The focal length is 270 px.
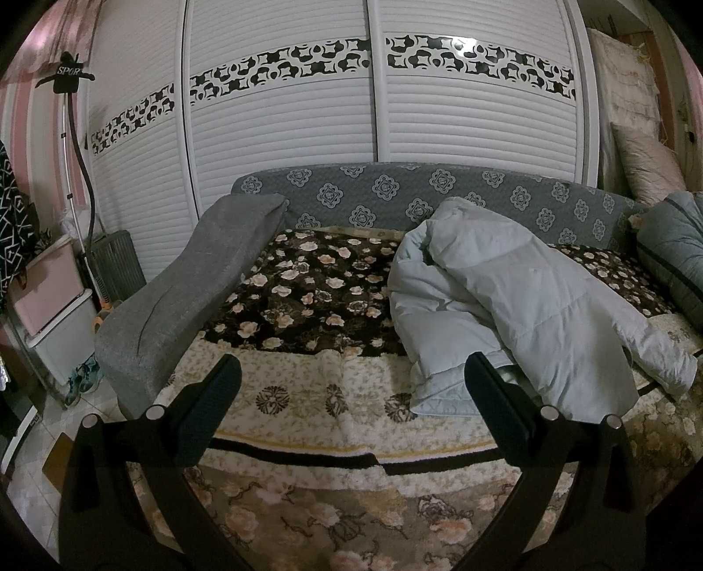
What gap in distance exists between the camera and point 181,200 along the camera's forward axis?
3.949 feet

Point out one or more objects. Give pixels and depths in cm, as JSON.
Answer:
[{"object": "large pale blue padded jacket", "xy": [510, 303], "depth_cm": 31.3}, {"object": "floral sofa cover", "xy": [308, 286], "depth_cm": 60.3}, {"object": "grey sofa armrest", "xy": [185, 303], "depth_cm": 46.5}]

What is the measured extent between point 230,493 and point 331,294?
0.44m

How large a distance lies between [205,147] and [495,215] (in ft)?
4.17

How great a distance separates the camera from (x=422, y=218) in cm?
82.0

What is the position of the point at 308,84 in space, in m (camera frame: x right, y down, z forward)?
(-0.182, -0.821, 0.907)

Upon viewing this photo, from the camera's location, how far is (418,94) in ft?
2.81

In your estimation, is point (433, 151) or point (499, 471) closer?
point (499, 471)

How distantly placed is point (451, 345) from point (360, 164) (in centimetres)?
69.0

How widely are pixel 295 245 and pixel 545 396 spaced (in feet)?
2.20

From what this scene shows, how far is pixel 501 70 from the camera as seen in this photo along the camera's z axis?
73.6 centimetres

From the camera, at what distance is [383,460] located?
0.26 m

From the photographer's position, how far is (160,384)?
339mm

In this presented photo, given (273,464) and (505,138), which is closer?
(273,464)

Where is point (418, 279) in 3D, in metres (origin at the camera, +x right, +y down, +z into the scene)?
(0.111, -0.003, 0.448)

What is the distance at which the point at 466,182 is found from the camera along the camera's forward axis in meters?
0.77

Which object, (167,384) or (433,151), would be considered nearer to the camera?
(167,384)

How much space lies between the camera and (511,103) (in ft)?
2.63
